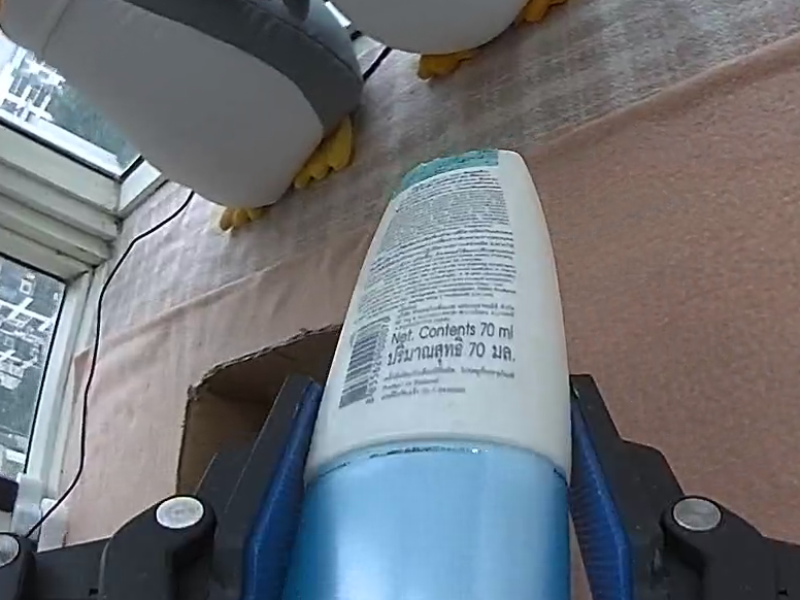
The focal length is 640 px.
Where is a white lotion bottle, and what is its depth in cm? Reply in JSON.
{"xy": [430, 565], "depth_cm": 7.3}
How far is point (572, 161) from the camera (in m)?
0.265
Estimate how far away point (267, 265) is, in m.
0.417
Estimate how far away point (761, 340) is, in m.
0.180
